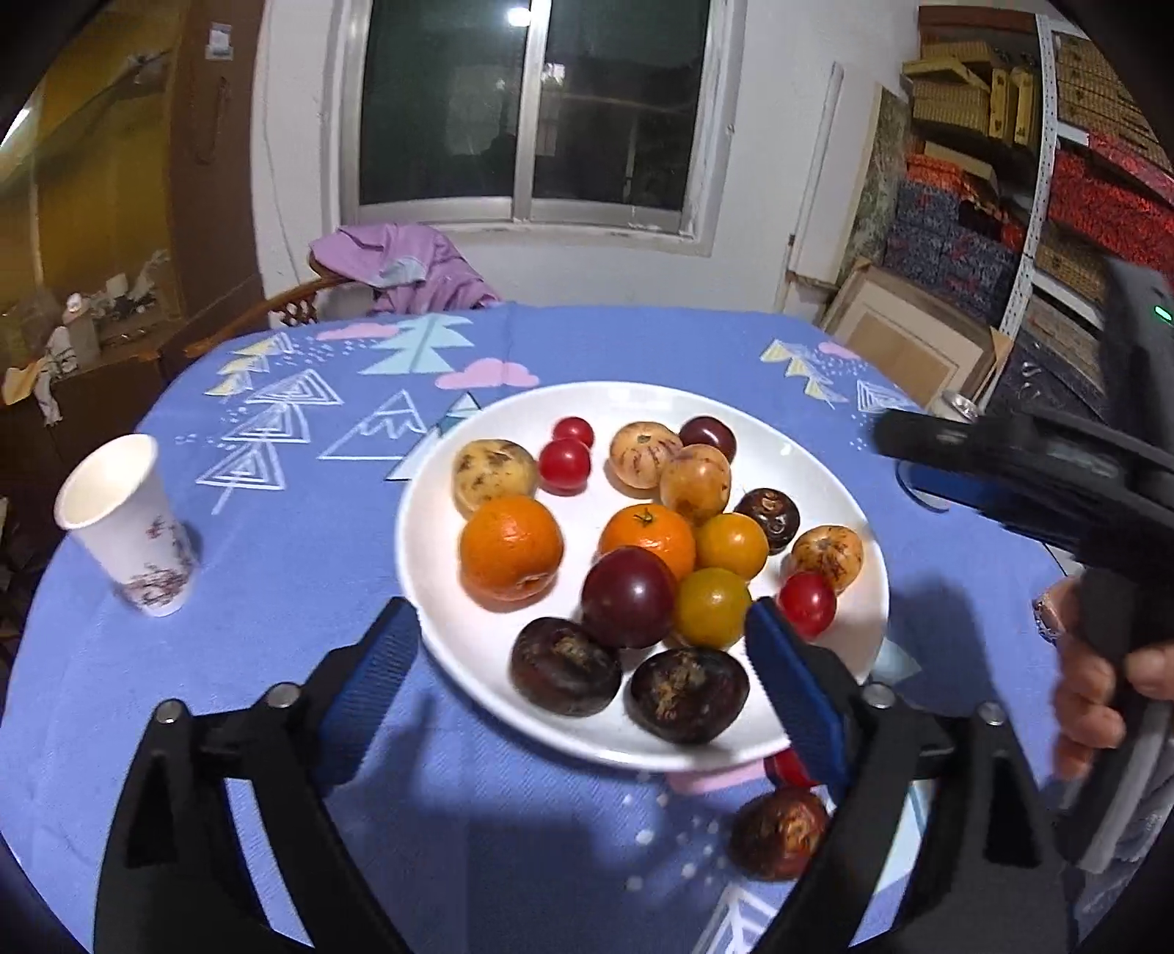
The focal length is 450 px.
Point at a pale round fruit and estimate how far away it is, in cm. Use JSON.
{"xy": [486, 468], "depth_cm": 21.6}
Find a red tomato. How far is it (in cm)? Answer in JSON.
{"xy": [805, 597], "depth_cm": 18.6}
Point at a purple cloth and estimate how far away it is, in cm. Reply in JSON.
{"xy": [417, 269], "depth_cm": 85.8}
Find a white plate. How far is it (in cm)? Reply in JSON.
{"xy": [470, 641], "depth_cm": 17.5}
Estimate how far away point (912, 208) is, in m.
1.00
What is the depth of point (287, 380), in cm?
35.2
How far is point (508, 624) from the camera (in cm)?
19.3
